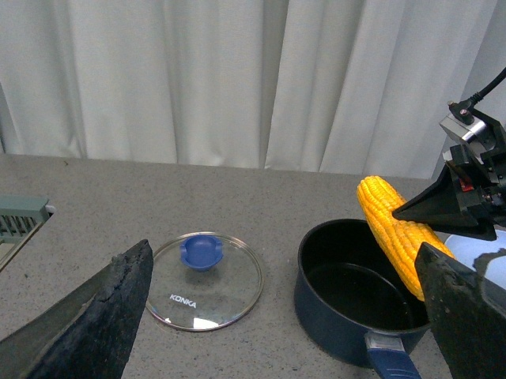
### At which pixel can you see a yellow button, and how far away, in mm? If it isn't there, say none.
none

